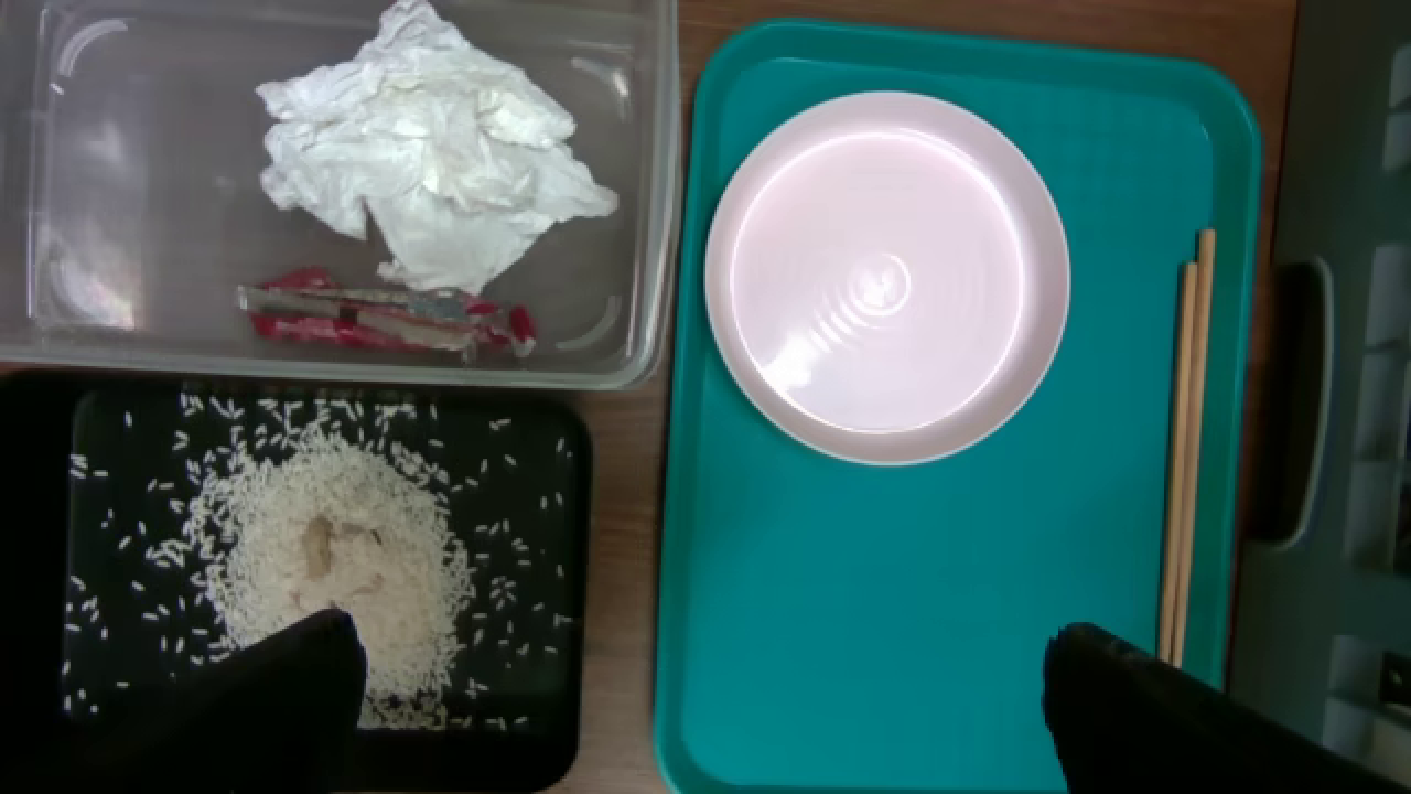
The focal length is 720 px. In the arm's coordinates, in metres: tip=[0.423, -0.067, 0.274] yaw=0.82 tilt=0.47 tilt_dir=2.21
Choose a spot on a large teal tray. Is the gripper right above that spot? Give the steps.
Large teal tray: at (874, 587)
Spot straight below the gripper: (654, 465)
Offset right in the picture ≈ 0.117 m
Offset up in the picture ≈ -0.064 m
Picture right, in the arm's axes = (cos(yaw), sin(yaw)) = (cos(0.82), sin(0.82)) = (0.682, 0.731)
Picture up, in the arm's axes = (-sin(yaw), cos(yaw)) = (-0.731, 0.682)
Move = offset right × picture right + offset up × picture up = 0.117 × (0.682, 0.731) + (-0.064) × (-0.731, 0.682) = (0.127, 0.042) m
New position = tip + move = (0.423, -0.067) + (0.127, 0.042) = (0.550, -0.025) m
Distance to move = √(0.127² + 0.042²) = 0.134 m
Lined up (within 0.02 m)? 0.134 ≥ 0.02, so no
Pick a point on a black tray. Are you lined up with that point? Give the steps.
Black tray: at (76, 409)
Spot straight below the gripper: (654, 465)
Offset right in the picture ≈ -0.284 m
Offset up in the picture ≈ 0.026 m
Picture right, in the arm's axes = (cos(yaw), sin(yaw)) = (cos(0.82), sin(0.82)) = (0.682, 0.731)
Picture up, in the arm's axes = (-sin(yaw), cos(yaw)) = (-0.731, 0.682)
Move = offset right × picture right + offset up × picture up = -0.284 × (0.682, 0.731) + 0.026 × (-0.731, 0.682) = (-0.213, -0.190) m
New position = tip + move = (0.423, -0.067) + (-0.213, -0.190) = (0.210, -0.257) m
Distance to move = √((-0.213)² + (-0.190)²) = 0.285 m
Lined up (within 0.02 m)? 0.285 ≥ 0.02, so no
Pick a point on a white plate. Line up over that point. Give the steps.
White plate: at (889, 245)
Spot straight below the gripper: (654, 465)
Offset right in the picture ≈ 0.121 m
Offset up in the picture ≈ 0.117 m
Picture right, in the arm's axes = (cos(yaw), sin(yaw)) = (cos(0.82), sin(0.82)) = (0.682, 0.731)
Picture up, in the arm's axes = (-sin(yaw), cos(yaw)) = (-0.731, 0.682)
Move = offset right × picture right + offset up × picture up = 0.121 × (0.682, 0.731) + 0.117 × (-0.731, 0.682) = (-0.003, 0.168) m
New position = tip + move = (0.423, -0.067) + (-0.003, 0.168) = (0.420, 0.101) m
Distance to move = √((-0.003)² + 0.168²) = 0.168 m
Lined up to begin with (within 0.02 m)? 0.168 ≥ 0.02, so no
